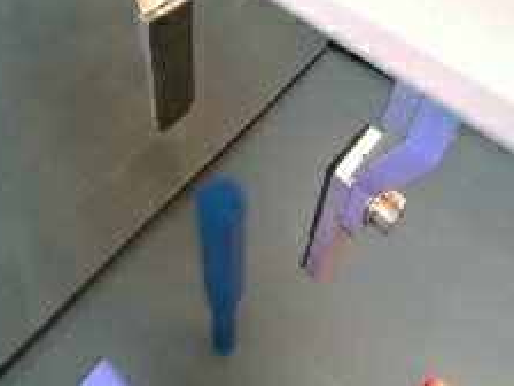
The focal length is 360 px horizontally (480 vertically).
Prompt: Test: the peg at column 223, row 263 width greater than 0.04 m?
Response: No.

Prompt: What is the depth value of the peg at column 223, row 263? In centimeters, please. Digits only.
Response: 17.0

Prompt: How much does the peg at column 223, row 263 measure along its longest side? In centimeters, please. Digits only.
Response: 9.8

